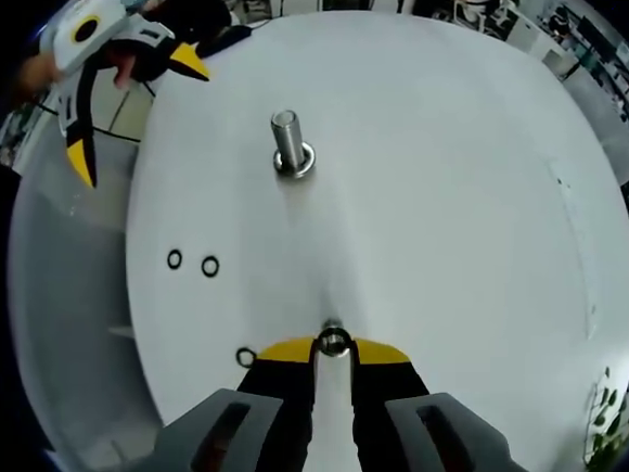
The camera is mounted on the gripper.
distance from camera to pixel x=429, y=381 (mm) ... 146
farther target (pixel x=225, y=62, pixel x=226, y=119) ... pixel x=225, y=62
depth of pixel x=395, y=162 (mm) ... 200
